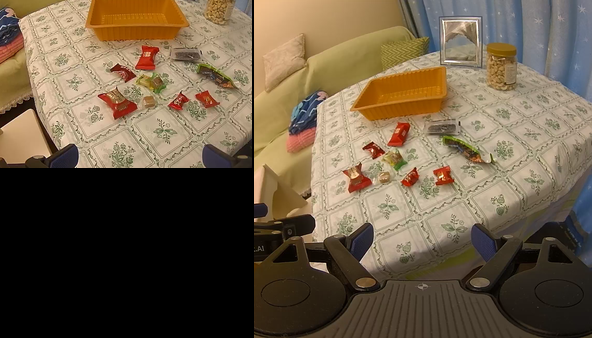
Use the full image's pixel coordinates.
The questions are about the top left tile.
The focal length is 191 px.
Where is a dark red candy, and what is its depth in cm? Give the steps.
Position in the image: (123, 73)
Edges: (113, 66), (132, 78)
Apparent size = sqrt((132 - 113)^2 + (78 - 66)^2) = 22 px
Actual size: about 5.1 cm
Depth = focal length * actual size / apparent size = 191 * 5.1 / 22 = 44.3 cm
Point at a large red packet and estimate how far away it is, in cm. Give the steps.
Position in the image: (118, 103)
Edges: (110, 91), (127, 114)
Apparent size = sqrt((127 - 110)^2 + (114 - 91)^2) = 29 px
Actual size: about 5.3 cm
Depth = focal length * actual size / apparent size = 191 * 5.3 / 29 = 34.9 cm
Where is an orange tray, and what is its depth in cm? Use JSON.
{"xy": [136, 33], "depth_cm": 49.5}
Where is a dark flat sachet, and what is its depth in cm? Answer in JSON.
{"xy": [185, 54], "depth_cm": 45.5}
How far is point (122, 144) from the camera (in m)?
0.32
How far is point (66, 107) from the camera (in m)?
0.37
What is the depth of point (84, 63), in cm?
44.8
